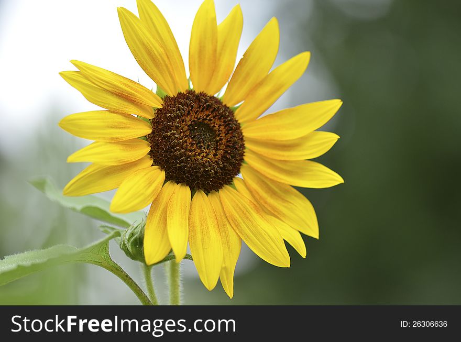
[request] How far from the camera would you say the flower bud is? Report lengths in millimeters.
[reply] 265 millimetres.
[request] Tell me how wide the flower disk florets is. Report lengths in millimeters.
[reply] 38 millimetres.
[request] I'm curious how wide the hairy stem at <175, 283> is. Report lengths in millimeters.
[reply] 4 millimetres.
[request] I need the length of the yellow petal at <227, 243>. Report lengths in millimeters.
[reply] 41 millimetres.
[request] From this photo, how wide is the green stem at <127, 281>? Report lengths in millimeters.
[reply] 3 millimetres.
